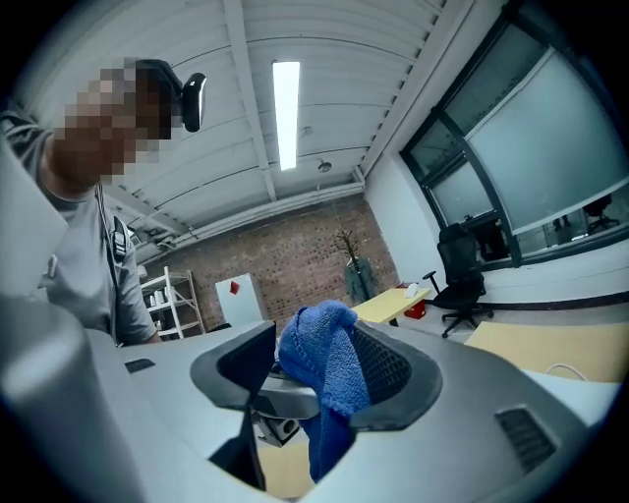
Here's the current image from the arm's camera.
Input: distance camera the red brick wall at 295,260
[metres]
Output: 2.73 m
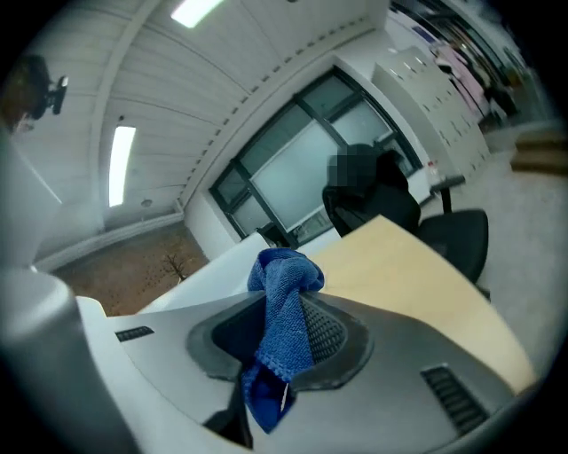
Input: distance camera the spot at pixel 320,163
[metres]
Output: 2.10 m
